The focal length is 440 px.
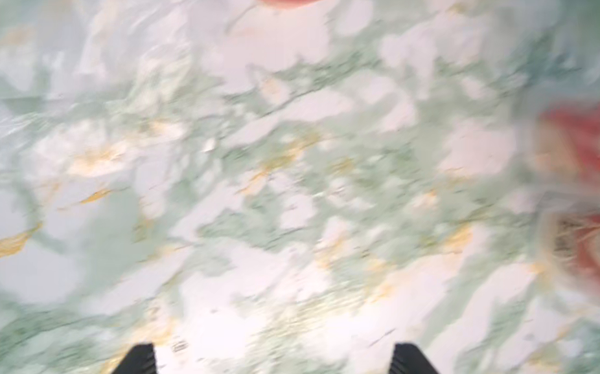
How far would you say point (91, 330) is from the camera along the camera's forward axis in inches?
11.12

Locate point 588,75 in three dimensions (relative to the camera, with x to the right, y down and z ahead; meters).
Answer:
(0.276, -0.104, 0.435)

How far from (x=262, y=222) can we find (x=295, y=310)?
0.230 ft

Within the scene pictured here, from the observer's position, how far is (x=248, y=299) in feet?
1.064

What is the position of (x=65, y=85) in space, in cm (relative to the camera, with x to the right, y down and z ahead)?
(-14.5, -5.9, 25.0)

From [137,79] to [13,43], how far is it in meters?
0.073

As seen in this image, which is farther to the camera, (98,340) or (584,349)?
(584,349)

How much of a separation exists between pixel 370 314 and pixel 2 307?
0.856ft

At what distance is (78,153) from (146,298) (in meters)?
0.100

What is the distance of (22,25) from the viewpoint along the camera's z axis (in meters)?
0.235

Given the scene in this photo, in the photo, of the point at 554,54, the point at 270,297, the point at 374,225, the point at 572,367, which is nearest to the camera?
the point at 270,297

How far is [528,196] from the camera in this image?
0.425 m

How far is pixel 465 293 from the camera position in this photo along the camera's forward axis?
41.0 centimetres

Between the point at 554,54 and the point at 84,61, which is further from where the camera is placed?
the point at 554,54

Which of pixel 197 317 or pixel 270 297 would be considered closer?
pixel 197 317

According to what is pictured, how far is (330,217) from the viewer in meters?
0.342

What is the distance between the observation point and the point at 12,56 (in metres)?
0.236

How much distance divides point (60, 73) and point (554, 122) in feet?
1.293

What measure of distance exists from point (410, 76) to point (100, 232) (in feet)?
0.836

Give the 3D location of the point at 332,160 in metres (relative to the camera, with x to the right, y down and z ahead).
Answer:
(0.023, -0.021, 0.334)

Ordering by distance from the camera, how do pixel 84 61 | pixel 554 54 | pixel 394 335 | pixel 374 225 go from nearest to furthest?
1. pixel 84 61
2. pixel 374 225
3. pixel 394 335
4. pixel 554 54

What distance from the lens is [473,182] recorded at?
0.395m

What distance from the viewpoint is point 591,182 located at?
37.6 cm
